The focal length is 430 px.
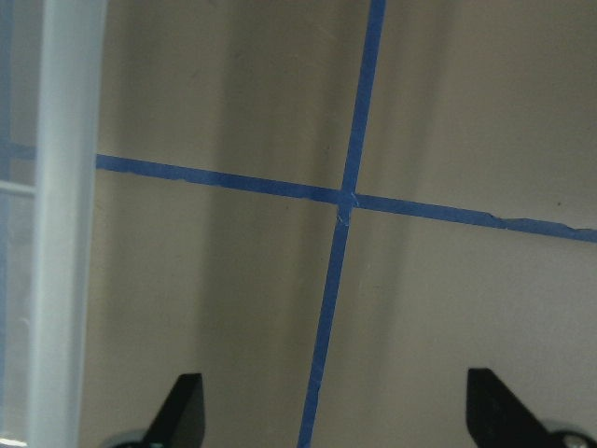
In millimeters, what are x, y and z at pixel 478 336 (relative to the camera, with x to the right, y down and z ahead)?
(134, 84, 326)

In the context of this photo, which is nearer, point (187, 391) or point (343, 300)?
point (187, 391)

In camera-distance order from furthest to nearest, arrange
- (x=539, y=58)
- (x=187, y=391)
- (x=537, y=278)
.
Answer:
(x=537, y=278)
(x=539, y=58)
(x=187, y=391)

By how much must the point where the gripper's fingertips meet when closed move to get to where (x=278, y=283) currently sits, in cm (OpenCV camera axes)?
(-2.8, -1.4, 15.7)

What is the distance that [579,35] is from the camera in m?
0.287

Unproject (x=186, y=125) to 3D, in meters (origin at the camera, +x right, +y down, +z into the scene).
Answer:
(-0.078, -0.067, 0.295)

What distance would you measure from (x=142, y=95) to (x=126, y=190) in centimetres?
6.6

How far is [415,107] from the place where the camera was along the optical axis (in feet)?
0.967

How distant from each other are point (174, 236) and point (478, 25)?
0.824 feet

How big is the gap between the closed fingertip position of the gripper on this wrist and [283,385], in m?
0.186

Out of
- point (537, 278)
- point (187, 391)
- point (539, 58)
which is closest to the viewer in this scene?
point (187, 391)

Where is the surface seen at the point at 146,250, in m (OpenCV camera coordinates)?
(-0.110, 0.019, 0.311)

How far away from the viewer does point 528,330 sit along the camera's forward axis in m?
0.325

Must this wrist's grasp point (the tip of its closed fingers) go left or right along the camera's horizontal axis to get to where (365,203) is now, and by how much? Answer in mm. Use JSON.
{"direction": "right", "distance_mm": 34}

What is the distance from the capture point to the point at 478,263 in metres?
0.315

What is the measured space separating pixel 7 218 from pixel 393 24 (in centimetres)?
29.7

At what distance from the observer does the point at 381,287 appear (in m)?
0.318

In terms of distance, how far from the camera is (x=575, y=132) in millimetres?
299

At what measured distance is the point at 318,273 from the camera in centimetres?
31.6

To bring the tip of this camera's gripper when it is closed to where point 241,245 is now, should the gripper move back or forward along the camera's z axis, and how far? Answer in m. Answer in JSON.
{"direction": "forward", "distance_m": 0.151}

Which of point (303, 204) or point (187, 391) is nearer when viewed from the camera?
point (187, 391)

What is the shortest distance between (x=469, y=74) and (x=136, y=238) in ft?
0.840

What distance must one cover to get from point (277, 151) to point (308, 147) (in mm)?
21

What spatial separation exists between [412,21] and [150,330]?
284 millimetres

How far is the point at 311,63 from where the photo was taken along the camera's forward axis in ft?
0.948

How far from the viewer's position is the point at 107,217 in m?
0.306
